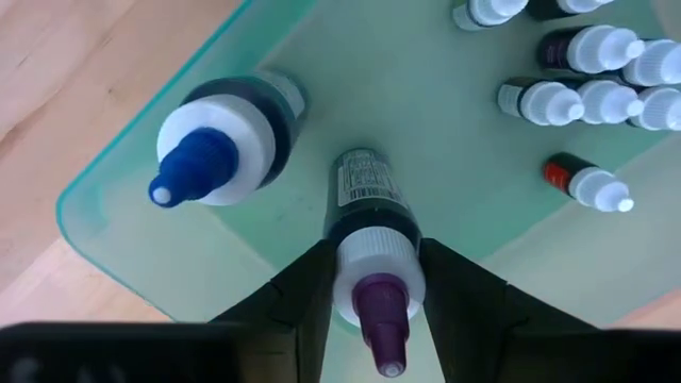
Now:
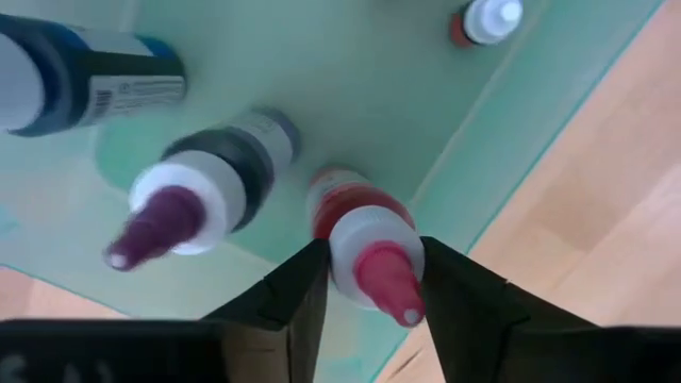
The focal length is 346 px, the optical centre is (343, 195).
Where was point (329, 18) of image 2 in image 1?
[451, 117]
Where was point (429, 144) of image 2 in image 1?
[482, 242]
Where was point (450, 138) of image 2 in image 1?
[500, 243]
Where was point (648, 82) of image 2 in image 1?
[651, 249]
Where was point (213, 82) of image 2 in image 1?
[326, 129]
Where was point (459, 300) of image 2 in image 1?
on the gripper
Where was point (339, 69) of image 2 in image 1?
[440, 160]
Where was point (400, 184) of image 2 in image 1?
hidden
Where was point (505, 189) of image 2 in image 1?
hidden
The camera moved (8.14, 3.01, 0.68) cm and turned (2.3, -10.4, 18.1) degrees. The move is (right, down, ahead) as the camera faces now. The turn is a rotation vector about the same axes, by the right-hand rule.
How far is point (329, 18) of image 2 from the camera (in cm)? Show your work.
Same point in image 1: (451, 117)
Lens distortion: small
With the camera's turn undone = (451, 117) rotated by (-2.3, 10.4, -18.1) degrees = (492, 85)
Shift in x = 492 - 329 = 163 px
Pixels from centre = 492 - 343 = 149 px
Depth = (focal length * move right - pixels from centre * move ahead) / shift = (346 * 8.14 - 149 * 0.68) / 163 = (2816.44 - 101.32) / 163 = 2715.12 / 163 = 16.7 cm
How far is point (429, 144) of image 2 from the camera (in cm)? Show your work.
Same point in image 1: (482, 242)
Lens distortion: small
With the camera's turn undone = (482, 242) rotated by (-2.3, 10.4, -18.1) degrees = (573, 201)
Shift in x = 573 - 429 = 144 px
Pixels from centre = 573 - 343 = 230 px
Depth = (focal length * move right - pixels from centre * move ahead) / shift = (346 * 8.14 - 230 * 0.68) / 144 = (2816.44 - 156.4) / 144 = 2660.04 / 144 = 18.5 cm
